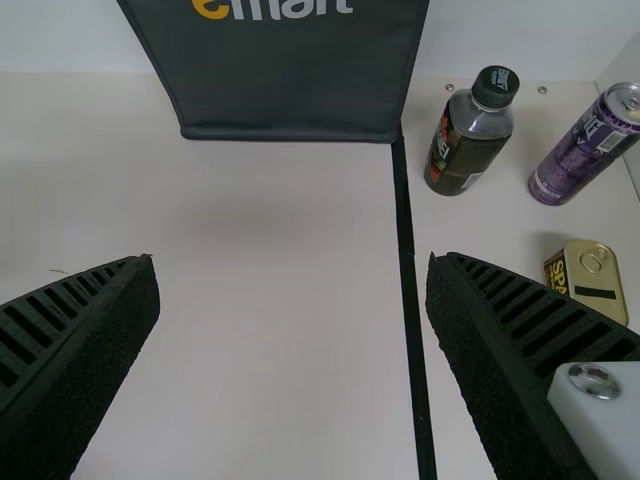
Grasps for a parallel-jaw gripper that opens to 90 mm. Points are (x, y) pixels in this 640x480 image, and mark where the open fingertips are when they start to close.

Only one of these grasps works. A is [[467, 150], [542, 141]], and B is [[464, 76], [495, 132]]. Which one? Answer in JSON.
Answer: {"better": "B", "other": "misses"}

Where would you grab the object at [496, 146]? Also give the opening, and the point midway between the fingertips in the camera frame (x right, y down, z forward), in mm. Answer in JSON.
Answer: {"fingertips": [[456, 87], [520, 107]], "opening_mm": 67, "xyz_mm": [171, -145, 397]}

